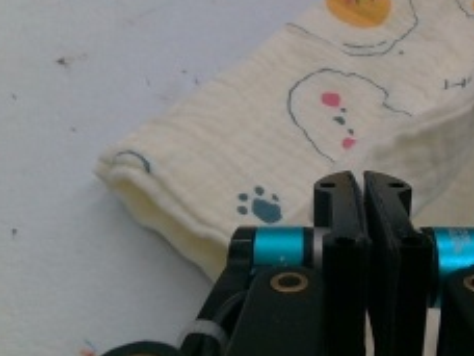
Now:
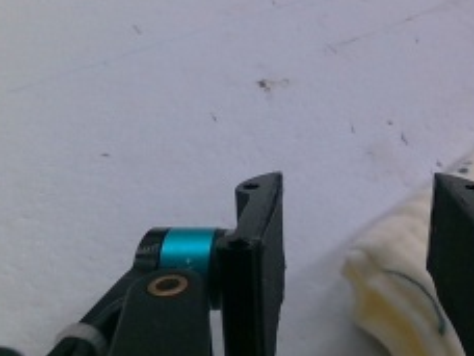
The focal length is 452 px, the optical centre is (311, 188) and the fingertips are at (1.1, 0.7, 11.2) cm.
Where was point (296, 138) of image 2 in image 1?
[93, 99]
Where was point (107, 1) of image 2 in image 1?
out of view
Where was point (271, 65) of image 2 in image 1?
[70, 45]
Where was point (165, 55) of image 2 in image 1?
out of view
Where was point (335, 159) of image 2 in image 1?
[131, 108]
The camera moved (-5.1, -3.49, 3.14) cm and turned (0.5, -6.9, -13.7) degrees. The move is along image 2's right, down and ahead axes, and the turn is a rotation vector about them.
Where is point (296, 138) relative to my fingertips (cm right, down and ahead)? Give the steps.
Match in image 1: (93, 99)
Lens distortion: small
Without the rotation = (93, 99) rotated by (-0.5, 6.9, 13.7) degrees = (182, 67)
Parallax in x = 182 - 296 = -114 px
Pixels from centre = 182 - 311 = -129 px
Depth = (focal length * move right - pixels from centre * move ahead) / parallax = (452 * (-5.1) - (-129) * 3.14) / (-114) = (-2305.2 - (-405.06)) / (-114) = -1900.14 / (-114) = 16.7 cm
Right of the camera = (x - centre x) * depth / focal length = (296 - 311) * 16.7 / 452 = -0.6 cm
Down from the camera = (y - centre y) * depth / focal length = (138 - 188) * 16.7 / 452 = -1.8 cm
From the fingertips = (right, down, depth) - fingertips = (-0.6, -1.8, 16.7) - (1.1, 0.7, 11.2) = (-1.7, -2.5, 5.5) cm
Between the fingers? no
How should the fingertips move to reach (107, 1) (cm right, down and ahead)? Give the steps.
Match in image 1: out of view, so can't triangulate
Depth: about 18.9 cm
Right of the camera: about -8.7 cm
Down from the camera: about -7.9 cm
From the fingertips = (right, down, depth) - fingertips = (-8.7, -7.9, 18.9) - (1.1, 0.7, 11.2) = (-9.8, -8.6, 7.7) cm
Between the fingers? no
